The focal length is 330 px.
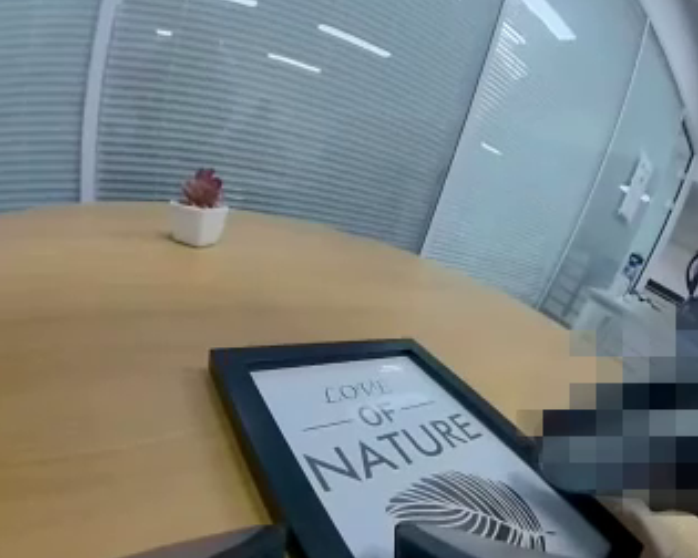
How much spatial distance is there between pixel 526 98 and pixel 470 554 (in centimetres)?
157.1

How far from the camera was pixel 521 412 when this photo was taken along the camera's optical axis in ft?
0.697

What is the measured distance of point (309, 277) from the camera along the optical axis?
36.4 cm

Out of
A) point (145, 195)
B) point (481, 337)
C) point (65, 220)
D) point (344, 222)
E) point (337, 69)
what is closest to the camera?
point (481, 337)

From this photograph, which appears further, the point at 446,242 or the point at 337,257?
the point at 446,242

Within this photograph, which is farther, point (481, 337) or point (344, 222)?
point (344, 222)

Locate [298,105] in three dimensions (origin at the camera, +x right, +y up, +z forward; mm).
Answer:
(-134, 475, 895)

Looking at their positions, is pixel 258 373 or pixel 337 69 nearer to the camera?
pixel 258 373

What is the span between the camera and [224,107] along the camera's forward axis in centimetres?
81.2

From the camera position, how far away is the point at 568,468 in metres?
0.115

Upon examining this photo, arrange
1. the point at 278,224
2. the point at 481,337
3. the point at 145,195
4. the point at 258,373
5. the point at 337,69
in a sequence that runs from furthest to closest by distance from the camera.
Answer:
the point at 337,69 > the point at 145,195 > the point at 278,224 > the point at 481,337 > the point at 258,373

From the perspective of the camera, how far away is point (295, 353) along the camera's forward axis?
0.189 meters

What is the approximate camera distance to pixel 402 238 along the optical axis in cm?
124.5

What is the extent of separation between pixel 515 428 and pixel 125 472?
204 mm

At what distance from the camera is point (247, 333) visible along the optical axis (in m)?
0.219

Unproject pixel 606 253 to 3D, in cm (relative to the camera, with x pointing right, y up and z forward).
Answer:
(184.2, 27.1, 212.3)

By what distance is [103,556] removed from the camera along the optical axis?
0.216 feet

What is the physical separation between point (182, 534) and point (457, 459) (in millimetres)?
129

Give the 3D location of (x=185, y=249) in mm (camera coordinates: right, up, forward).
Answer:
(-182, 39, 360)

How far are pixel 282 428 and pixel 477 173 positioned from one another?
1344 mm

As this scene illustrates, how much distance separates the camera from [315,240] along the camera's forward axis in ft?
1.848

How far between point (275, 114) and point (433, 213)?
0.658 m

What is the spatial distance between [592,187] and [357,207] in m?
1.497
